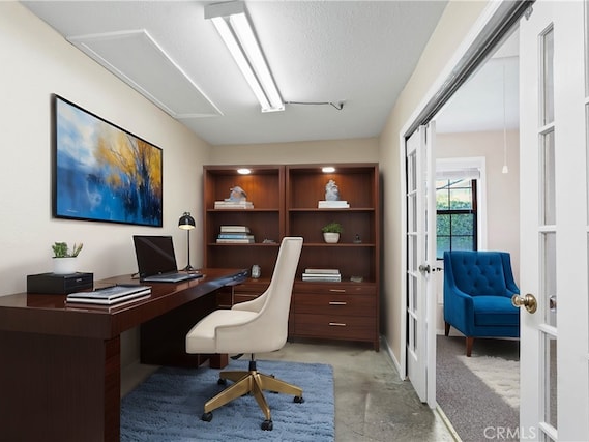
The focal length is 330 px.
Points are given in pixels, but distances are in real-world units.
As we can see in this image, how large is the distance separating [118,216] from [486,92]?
10.6ft

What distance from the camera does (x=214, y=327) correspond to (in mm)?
2060

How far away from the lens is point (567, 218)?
2.96 ft

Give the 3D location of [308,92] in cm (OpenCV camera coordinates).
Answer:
(12, -106, 271)

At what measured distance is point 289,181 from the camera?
147 inches

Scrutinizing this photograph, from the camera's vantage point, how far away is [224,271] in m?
2.90

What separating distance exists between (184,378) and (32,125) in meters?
2.04

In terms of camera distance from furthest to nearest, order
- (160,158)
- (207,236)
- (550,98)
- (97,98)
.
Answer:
(207,236)
(160,158)
(97,98)
(550,98)

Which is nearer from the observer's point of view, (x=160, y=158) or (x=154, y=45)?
(x=154, y=45)

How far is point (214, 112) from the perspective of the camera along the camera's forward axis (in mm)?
3141

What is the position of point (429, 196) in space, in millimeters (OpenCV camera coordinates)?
(908, -167, 2238)

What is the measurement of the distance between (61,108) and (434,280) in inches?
103

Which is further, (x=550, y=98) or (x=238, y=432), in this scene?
(x=238, y=432)

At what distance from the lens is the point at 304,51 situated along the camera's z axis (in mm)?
2102

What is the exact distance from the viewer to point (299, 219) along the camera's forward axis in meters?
4.00

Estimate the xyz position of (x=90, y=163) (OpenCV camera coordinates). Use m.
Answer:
(-1.36, -0.39, 2.15)

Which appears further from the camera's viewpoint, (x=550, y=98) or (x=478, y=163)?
(x=478, y=163)

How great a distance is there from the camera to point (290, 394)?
2.28 m

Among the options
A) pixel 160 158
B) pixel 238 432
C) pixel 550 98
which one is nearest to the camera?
pixel 550 98

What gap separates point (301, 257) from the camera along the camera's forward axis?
4.00m

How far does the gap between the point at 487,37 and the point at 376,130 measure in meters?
2.40

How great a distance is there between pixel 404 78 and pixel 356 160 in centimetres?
156

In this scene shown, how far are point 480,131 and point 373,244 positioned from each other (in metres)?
1.91
